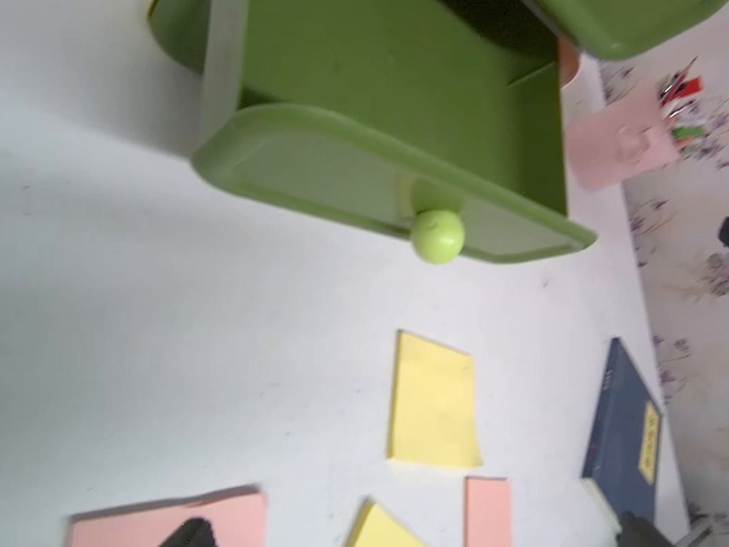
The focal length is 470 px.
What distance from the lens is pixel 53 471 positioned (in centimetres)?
19.4

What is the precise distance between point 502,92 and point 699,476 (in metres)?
0.660

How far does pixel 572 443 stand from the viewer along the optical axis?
16.65 inches

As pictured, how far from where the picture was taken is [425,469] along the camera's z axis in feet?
0.998

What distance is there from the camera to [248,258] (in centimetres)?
26.2

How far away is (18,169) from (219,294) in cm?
9.1

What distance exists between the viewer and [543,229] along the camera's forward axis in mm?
204

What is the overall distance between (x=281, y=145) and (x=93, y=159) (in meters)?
0.128

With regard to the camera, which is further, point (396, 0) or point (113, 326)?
point (396, 0)

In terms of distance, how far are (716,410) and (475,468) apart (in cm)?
52.8

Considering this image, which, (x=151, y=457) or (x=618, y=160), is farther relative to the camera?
(x=618, y=160)

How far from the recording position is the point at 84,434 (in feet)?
0.664

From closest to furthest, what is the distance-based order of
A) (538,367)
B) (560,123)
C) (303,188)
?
(303,188)
(560,123)
(538,367)

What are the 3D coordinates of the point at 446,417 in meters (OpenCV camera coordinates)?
(0.060, 0.095, 0.325)

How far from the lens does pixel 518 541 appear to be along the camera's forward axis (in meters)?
0.345

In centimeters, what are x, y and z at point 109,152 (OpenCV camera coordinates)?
(-11.4, -5.2, 23.2)

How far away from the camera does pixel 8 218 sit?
0.671 feet

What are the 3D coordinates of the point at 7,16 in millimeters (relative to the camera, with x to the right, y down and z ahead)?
(-148, -102, 221)

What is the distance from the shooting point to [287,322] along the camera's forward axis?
268 mm

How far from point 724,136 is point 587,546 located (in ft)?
1.998

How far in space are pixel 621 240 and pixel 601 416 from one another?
0.273 m

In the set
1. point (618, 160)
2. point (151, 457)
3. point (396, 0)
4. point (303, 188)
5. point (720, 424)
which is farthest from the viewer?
point (720, 424)

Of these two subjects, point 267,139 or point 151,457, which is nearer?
point 267,139
